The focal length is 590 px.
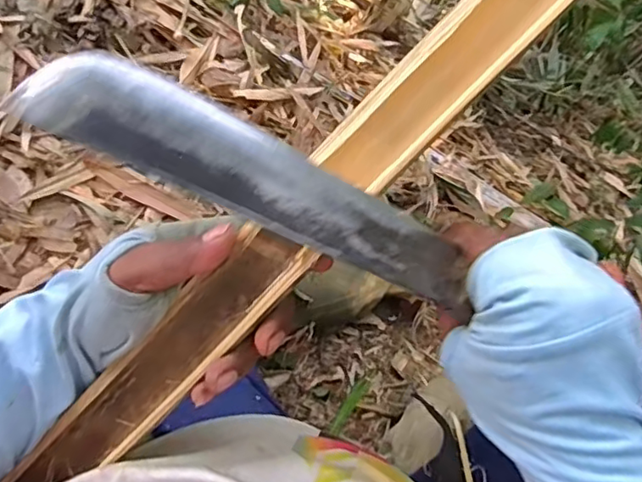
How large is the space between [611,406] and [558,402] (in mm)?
29

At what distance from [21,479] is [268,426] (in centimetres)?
14.8

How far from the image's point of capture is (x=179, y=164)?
0.23 metres

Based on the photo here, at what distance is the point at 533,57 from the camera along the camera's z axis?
88.66 inches

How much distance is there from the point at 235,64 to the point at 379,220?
941 millimetres

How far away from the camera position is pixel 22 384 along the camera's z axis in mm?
338

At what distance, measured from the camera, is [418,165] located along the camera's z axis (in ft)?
3.50

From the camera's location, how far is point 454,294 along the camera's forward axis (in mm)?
297

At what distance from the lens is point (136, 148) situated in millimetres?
226

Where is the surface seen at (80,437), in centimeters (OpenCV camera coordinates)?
(-14.5, 11.6, 37.1)

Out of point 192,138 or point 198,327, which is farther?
point 198,327

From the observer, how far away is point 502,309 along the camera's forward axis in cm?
27.9

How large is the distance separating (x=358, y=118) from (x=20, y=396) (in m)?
0.24

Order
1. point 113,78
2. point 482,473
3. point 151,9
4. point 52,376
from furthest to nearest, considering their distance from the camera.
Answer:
point 151,9 > point 482,473 > point 52,376 > point 113,78

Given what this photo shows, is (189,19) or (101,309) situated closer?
(101,309)

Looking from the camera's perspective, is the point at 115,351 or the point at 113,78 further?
the point at 115,351

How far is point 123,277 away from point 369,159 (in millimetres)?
142

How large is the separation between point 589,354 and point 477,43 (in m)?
0.16

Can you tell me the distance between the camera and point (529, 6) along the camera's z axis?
0.924 ft

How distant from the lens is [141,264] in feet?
1.01

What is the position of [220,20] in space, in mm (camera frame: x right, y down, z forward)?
(-207, -455, 1170)

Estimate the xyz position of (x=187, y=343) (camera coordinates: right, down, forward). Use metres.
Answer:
(-0.077, 0.057, 0.348)

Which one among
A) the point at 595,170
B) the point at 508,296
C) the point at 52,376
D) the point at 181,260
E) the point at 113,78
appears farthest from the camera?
the point at 595,170
